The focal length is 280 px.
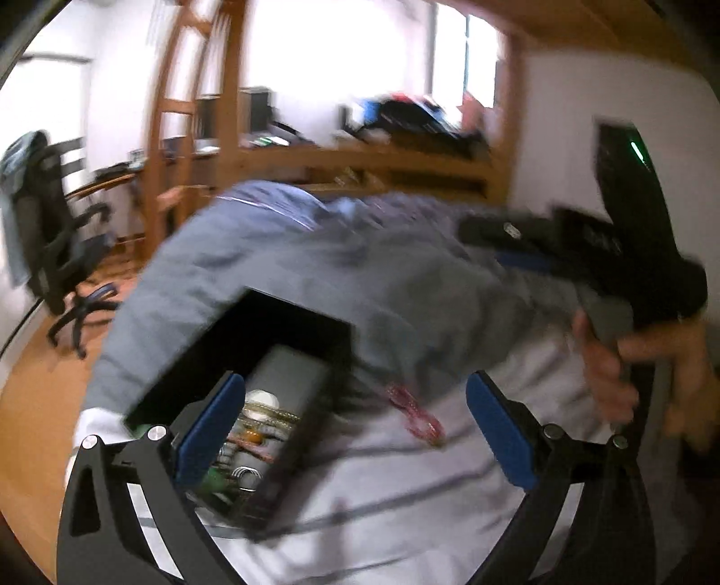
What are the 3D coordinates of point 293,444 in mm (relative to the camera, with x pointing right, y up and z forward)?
(-40, -90, 154)

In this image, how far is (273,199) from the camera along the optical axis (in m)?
0.59

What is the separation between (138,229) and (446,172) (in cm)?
214.6

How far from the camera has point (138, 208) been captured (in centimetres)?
134.4

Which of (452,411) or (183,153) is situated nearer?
(452,411)

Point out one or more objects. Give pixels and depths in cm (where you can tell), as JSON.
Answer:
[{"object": "red bracelet", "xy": [416, 412]}, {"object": "open black jewelry box", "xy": [270, 405], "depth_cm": 22.2}, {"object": "bed", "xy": [405, 518], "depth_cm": 14.0}]

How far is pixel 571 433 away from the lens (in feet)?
0.57

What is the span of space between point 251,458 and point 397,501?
0.379 feet

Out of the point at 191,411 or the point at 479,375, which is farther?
the point at 479,375

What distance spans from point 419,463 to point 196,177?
198.8 cm

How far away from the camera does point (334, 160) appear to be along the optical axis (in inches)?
33.82

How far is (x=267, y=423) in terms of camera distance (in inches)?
8.21

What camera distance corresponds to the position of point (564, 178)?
2.452 feet

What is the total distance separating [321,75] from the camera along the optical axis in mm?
1524

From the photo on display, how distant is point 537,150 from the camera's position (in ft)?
2.73

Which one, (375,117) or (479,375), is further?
(375,117)

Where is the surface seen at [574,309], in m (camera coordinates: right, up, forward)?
(0.431, -0.020, 0.432)

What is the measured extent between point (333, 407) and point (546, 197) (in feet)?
3.65
